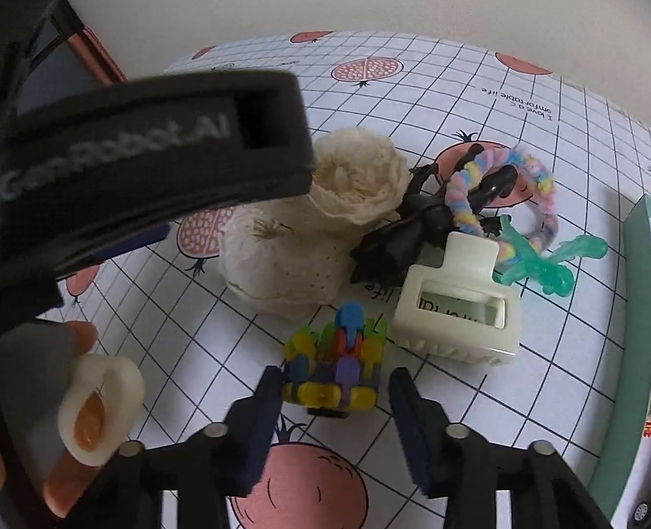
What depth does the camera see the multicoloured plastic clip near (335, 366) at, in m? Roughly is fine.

About 0.10 m.

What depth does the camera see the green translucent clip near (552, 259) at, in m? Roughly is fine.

About 0.11 m.

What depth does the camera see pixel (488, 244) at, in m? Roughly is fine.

About 0.11 m.

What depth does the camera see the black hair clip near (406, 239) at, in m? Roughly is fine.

About 0.12 m.

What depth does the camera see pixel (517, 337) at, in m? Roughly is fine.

About 0.10 m.

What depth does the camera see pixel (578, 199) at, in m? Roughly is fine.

About 0.14 m.

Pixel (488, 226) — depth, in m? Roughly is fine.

About 0.13 m.

